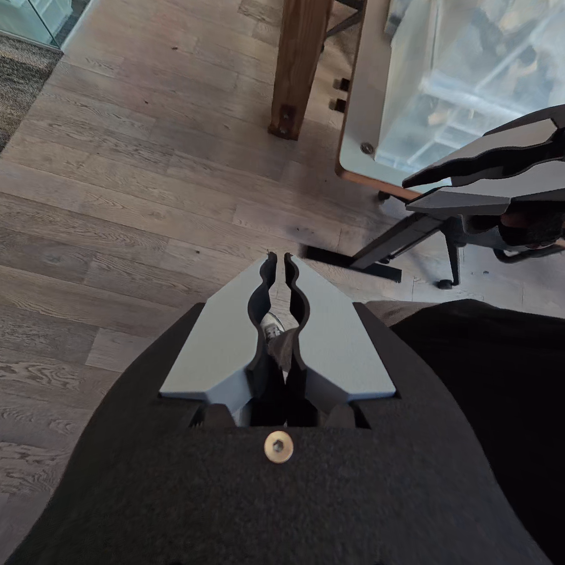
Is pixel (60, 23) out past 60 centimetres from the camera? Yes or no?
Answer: Yes
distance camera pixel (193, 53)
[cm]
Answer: Approximately 146.5 centimetres
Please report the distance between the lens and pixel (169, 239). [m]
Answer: Approximately 1.207 metres
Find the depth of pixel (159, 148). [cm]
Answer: Approximately 130.1 centimetres
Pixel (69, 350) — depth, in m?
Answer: Approximately 1.039 metres
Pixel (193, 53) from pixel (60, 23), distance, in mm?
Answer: Approximately 744 millimetres
